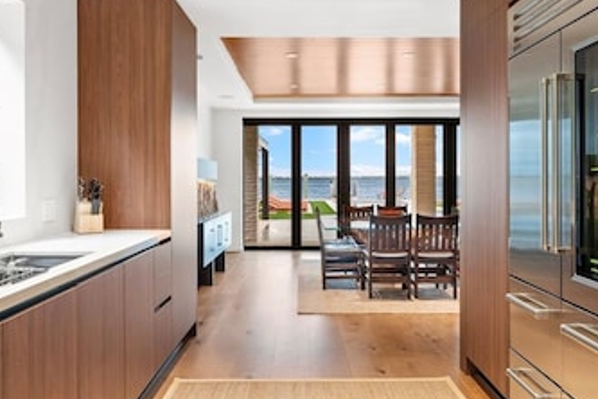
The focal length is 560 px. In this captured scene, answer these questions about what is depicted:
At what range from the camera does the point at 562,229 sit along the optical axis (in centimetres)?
217

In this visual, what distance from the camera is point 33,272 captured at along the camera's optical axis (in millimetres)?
2102

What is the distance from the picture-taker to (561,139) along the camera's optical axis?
2.15 m

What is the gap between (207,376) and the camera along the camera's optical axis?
3452 millimetres

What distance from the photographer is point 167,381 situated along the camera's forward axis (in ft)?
11.0

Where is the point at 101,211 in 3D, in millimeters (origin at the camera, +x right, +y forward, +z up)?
(-1218, 3480, -67)

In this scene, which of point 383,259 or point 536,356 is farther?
point 383,259

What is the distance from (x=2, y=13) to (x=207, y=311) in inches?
122

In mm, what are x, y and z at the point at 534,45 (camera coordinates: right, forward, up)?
(1017, 2388, 665)

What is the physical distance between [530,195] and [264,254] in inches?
278

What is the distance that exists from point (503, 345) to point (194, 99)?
2.94 m

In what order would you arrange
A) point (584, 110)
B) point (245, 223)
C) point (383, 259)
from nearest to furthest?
1. point (584, 110)
2. point (383, 259)
3. point (245, 223)

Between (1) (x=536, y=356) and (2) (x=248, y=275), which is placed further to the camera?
(2) (x=248, y=275)

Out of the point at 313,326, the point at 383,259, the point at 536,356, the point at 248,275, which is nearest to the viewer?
the point at 536,356

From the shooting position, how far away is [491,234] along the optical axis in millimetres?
2973

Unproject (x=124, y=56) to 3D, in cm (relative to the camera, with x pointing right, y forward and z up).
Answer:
(-113, 360, 93)

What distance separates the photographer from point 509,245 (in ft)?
8.90

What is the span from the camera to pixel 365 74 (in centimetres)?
686

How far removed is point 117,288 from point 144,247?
0.50 metres

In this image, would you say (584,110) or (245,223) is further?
(245,223)

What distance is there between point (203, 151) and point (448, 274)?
14.5ft

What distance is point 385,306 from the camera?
17.7 feet

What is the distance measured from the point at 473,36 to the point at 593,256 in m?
1.69
